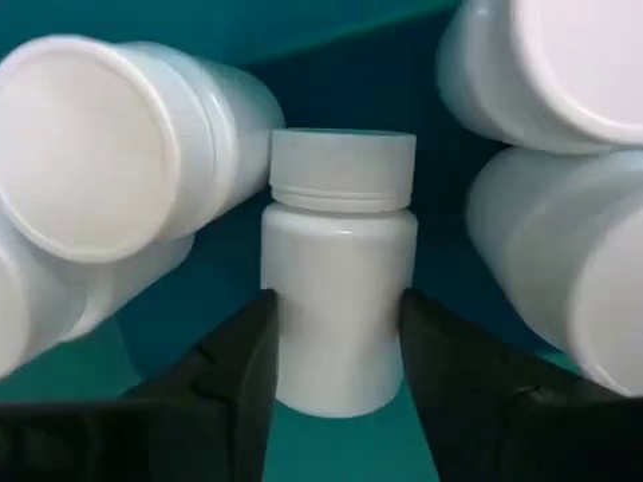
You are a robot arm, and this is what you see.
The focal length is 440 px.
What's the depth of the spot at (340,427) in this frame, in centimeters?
The spot at (340,427) sits about 15.3 centimeters away.
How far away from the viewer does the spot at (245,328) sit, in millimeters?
The spot at (245,328) sits about 81 millimeters away.
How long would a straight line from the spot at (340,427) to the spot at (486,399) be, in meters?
Roughly 0.097 meters.
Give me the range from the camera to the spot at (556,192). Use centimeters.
7.4 centimeters.
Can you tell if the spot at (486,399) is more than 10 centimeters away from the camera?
No.
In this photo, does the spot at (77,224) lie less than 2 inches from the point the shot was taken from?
No.
